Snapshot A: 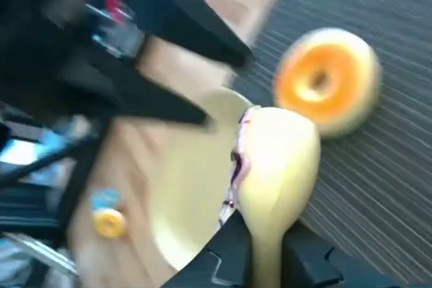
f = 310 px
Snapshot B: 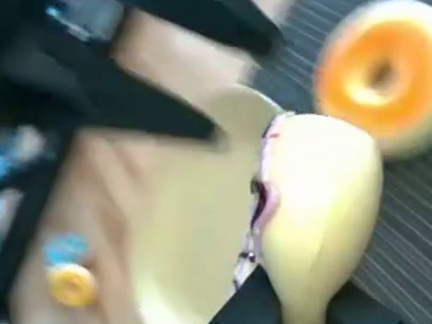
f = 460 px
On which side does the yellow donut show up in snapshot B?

left

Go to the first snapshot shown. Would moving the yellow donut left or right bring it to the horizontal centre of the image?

right

